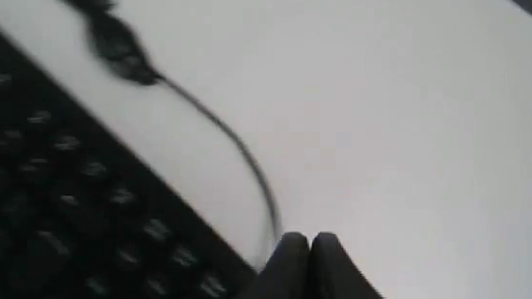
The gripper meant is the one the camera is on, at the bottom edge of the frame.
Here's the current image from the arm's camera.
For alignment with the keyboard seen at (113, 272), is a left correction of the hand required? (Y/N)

Y

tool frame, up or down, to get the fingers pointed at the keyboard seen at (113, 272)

down

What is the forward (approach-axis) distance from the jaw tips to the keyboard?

0.096 m

